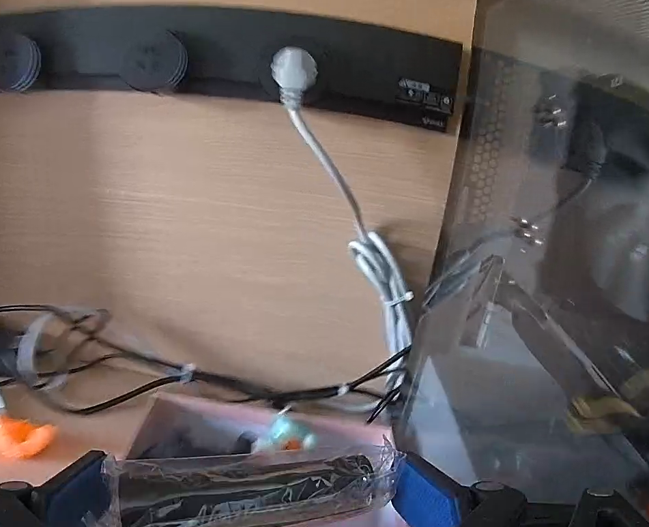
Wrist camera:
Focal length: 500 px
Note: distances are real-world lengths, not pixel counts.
Distance (pixel (242, 191), pixel (211, 272)) ... 8.5 centimetres
3D distance between pixel (250, 287) and pixel (482, 166) ... 24.9 centimetres
pixel (242, 191) distance from lens ... 46.0 centimetres
